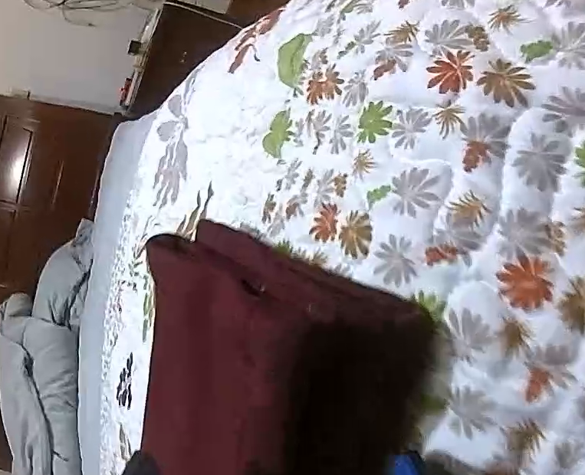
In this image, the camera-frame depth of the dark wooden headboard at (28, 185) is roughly 71.5 inches.
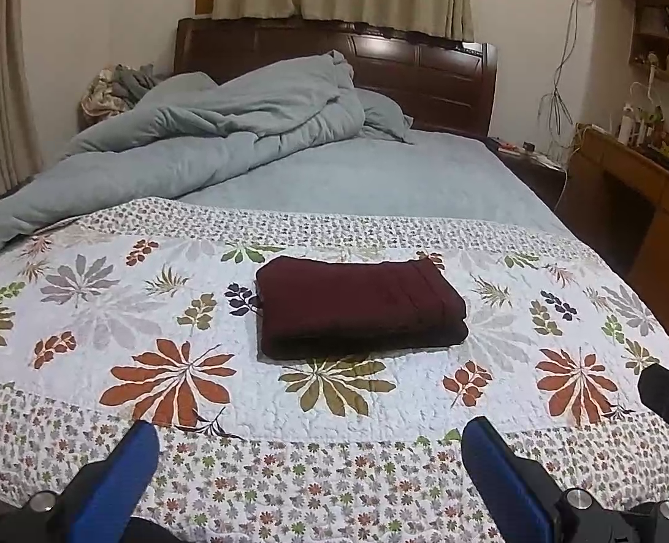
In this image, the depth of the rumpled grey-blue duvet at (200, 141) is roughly 43.7 inches.
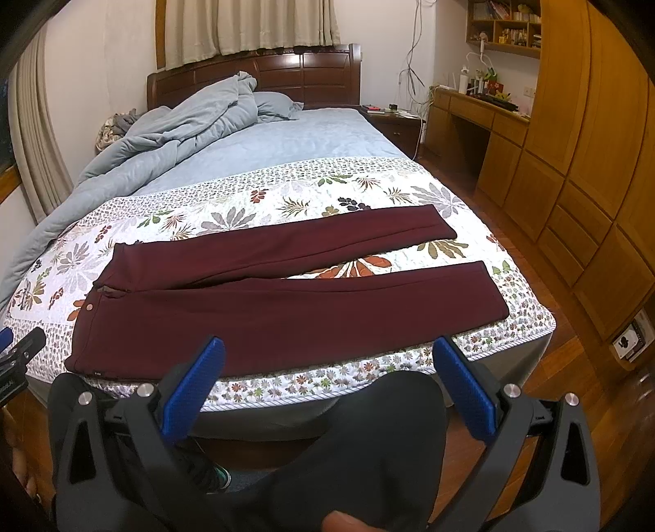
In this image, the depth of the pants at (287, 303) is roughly 16.3 inches.
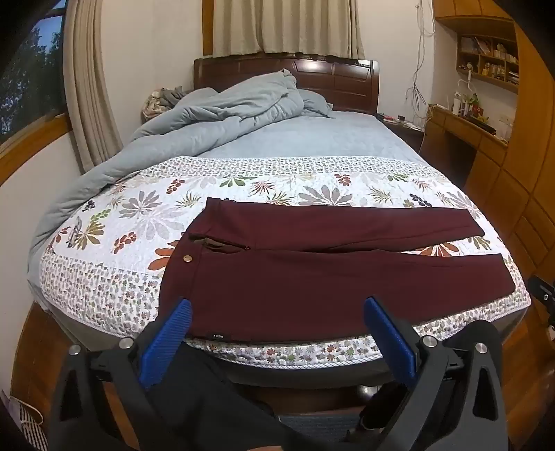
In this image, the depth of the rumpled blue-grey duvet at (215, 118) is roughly 42.4 inches.
